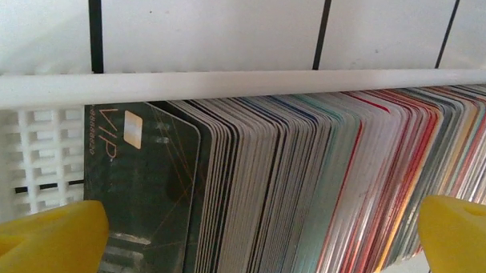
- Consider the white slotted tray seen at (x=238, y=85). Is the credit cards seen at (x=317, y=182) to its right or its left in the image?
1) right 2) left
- 1
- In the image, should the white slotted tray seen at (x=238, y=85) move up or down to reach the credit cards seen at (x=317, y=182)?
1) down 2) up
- 1
